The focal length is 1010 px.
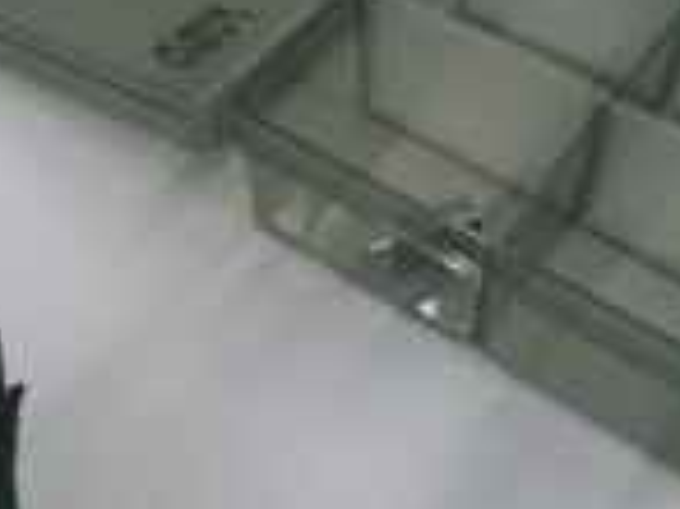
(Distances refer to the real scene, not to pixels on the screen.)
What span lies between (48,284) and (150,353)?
3.2cm

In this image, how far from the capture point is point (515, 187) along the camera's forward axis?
0.250 metres

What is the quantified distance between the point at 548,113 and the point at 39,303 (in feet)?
0.408

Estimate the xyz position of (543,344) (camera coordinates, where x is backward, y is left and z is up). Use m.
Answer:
(-0.206, -0.042, -0.019)

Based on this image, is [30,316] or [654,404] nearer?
[654,404]

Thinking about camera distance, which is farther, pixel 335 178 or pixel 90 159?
pixel 90 159

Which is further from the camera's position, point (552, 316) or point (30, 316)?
point (30, 316)

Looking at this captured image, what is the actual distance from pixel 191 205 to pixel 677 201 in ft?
0.380

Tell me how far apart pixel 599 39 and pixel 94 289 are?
144 mm

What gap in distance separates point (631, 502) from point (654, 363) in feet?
0.134

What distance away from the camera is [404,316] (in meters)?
0.232

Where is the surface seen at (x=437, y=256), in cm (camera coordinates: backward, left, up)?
(-19.9, -1.9, -0.1)

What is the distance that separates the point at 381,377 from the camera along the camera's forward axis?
223 mm

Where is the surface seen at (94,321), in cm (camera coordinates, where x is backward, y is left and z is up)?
(-23.2, 5.6, -1.6)

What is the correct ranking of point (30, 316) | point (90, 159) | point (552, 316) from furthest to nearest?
point (90, 159) → point (30, 316) → point (552, 316)

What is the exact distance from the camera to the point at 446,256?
0.647ft

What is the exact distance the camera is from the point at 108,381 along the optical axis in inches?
8.79

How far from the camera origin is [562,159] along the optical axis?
8.09 inches

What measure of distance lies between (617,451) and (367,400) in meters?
0.055

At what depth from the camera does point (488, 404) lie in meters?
0.219

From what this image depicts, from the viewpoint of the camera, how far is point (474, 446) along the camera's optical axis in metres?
0.213

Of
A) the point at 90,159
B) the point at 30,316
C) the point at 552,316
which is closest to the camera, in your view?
the point at 552,316

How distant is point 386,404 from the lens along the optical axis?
22.0cm
